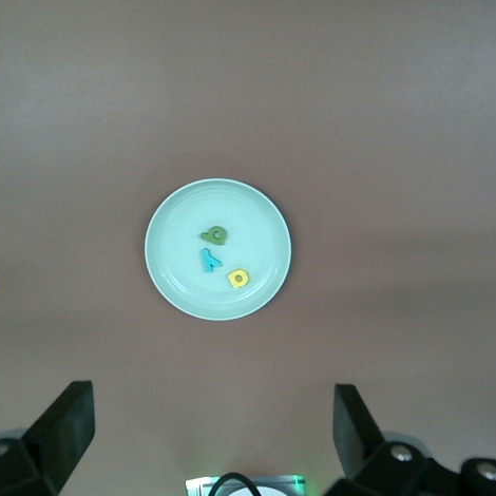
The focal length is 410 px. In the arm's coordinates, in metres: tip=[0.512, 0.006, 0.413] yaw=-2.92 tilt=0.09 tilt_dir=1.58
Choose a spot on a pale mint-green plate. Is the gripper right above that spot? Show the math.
Pale mint-green plate: pixel (256, 247)
Where the gripper would land: (239, 226)
Gap right in the picture ≈ 0.025 m
Gap up in the picture ≈ -0.029 m
Picture right, in the arm's axes = (cos(yaw), sin(yaw)) = (cos(-2.92), sin(-2.92)) = (-0.976, -0.220)
Picture up, in the arm's axes = (-sin(yaw), cos(yaw)) = (0.220, -0.976)
Move = gap right * picture right + gap up * picture up = 0.025 * (-0.976, -0.220) + (-0.029) * (0.220, -0.976) = (-0.031, 0.023) m
New position = tip + move = (0.512, 0.006) + (-0.031, 0.023) = (0.481, 0.029) m
Length of the move = sqrt((-0.031)^2 + 0.023^2) = 0.039 m
Lined up (within 0.02 m)? 0.039 >= 0.02, so no
